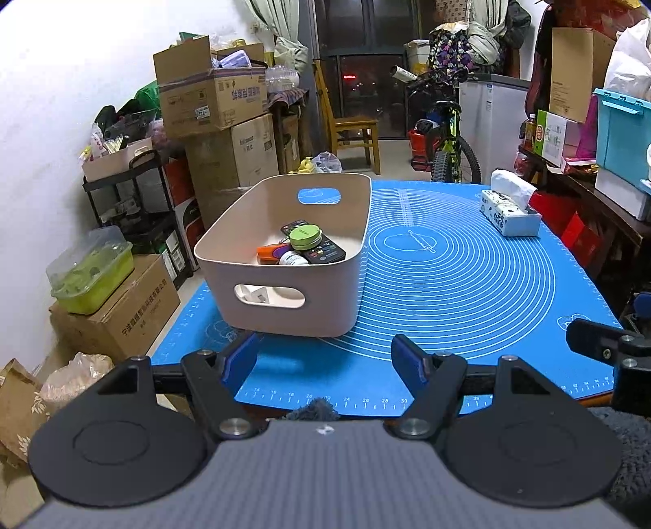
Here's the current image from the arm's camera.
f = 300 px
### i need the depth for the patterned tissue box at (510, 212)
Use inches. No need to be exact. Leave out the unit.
20

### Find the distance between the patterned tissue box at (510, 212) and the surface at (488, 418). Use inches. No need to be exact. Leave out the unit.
23

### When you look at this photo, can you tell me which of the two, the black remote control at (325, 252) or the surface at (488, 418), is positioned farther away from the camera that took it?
black remote control at (325, 252)

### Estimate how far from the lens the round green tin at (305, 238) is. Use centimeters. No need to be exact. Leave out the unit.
46

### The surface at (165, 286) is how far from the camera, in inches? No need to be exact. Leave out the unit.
42

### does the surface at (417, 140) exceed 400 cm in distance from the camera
no

